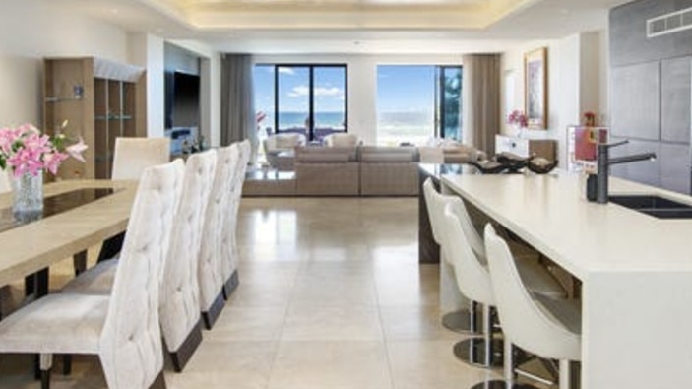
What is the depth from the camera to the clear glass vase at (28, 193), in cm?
290.0
